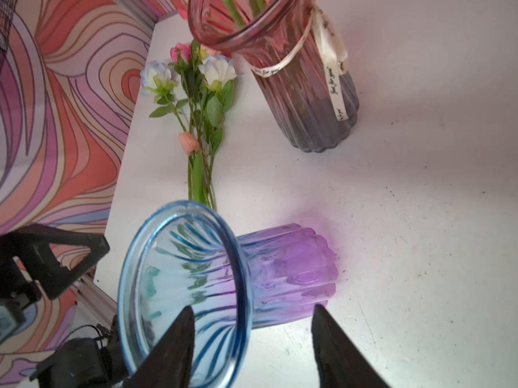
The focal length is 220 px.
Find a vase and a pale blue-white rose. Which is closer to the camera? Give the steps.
Vase: at (295, 91), depth ~ 20.3 cm
Pale blue-white rose: at (217, 69), depth ~ 38.6 cm
Depths: 20.3 < 38.6
Answer: vase
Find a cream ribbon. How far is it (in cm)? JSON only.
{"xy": [329, 42], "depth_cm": 16.6}
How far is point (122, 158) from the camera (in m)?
0.603
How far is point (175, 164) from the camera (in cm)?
48.2
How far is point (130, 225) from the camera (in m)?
0.531
